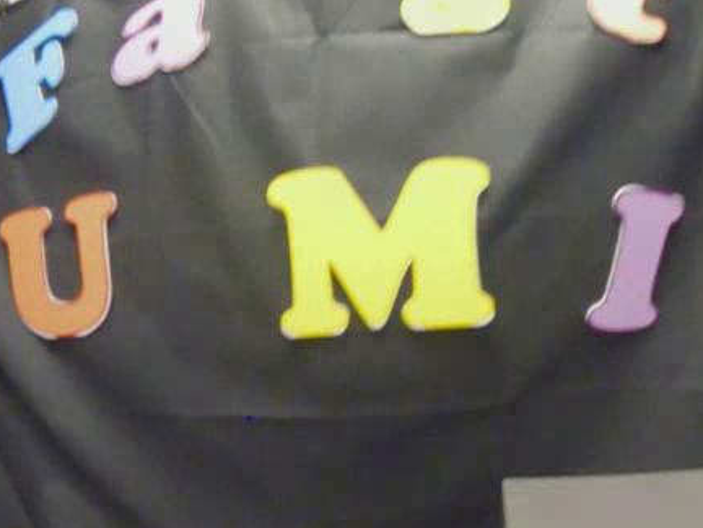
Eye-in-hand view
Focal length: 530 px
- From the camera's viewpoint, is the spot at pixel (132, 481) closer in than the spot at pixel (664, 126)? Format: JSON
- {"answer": false}
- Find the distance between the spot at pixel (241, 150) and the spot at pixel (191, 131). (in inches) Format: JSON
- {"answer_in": 3.4}
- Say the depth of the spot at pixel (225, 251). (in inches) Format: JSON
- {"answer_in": 25.4}
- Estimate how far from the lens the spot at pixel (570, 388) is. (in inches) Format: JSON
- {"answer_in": 22.7}
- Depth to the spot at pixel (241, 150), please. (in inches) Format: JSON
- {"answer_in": 25.1}
